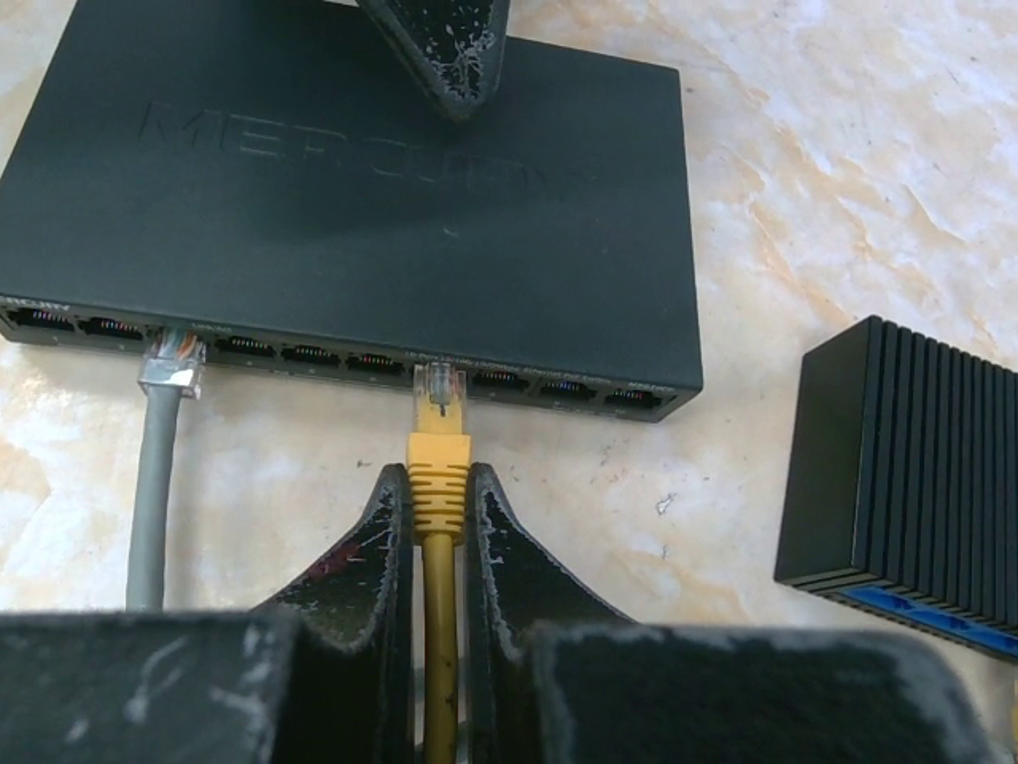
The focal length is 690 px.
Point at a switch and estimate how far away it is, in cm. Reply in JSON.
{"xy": [334, 239], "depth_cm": 15.1}
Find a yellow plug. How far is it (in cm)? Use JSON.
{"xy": [439, 432], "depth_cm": 14.6}
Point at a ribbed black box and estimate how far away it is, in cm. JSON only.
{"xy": [971, 479], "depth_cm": 15.9}
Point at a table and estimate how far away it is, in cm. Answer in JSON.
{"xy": [874, 177], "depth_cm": 22.6}
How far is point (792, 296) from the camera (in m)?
0.202
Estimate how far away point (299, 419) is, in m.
0.165
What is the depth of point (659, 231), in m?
0.167
